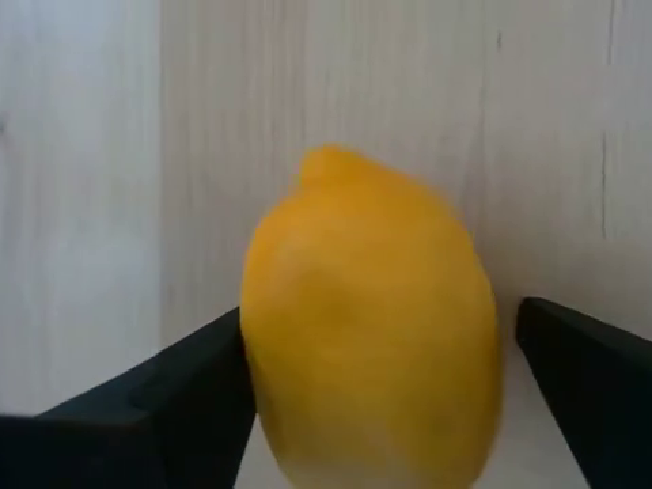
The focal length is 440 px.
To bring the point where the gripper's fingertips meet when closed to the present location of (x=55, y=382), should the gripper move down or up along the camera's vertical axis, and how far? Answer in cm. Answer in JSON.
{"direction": "down", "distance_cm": 2.6}

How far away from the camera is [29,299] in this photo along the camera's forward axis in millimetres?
152

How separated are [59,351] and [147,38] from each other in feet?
0.334

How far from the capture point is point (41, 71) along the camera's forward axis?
144 millimetres

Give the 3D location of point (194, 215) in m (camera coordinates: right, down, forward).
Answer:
(-0.037, -0.008, 0.127)

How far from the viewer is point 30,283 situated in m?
0.151

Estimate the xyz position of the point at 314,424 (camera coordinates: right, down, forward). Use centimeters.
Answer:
(-0.2, 3.4, 8.2)

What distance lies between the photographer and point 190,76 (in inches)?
4.95

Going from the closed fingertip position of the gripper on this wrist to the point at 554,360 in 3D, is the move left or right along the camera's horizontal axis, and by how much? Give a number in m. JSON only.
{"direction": "right", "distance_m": 0.028}

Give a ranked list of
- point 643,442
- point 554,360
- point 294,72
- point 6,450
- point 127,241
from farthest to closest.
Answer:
point 127,241 → point 294,72 → point 554,360 → point 643,442 → point 6,450

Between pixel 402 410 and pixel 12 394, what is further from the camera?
pixel 12 394

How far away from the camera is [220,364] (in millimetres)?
76

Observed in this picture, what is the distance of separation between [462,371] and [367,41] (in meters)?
0.081

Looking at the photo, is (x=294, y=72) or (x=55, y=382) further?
(x=55, y=382)

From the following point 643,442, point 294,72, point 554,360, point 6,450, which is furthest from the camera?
point 294,72

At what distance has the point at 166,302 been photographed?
0.435 ft

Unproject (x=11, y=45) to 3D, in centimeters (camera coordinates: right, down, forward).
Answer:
(-10.0, -6.4, 14.8)

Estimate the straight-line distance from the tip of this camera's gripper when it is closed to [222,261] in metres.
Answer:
0.054

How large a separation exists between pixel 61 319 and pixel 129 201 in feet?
0.154

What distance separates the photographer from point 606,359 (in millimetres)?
73

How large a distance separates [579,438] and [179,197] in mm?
115

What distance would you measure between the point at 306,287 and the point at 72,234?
9.9cm

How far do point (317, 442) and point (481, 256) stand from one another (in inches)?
2.15

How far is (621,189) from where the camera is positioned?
8.9cm

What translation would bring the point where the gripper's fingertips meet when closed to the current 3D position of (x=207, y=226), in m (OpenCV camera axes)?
(-0.053, -0.024, 0.019)

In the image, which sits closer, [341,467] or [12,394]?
[341,467]

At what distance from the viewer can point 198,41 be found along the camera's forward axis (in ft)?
0.408
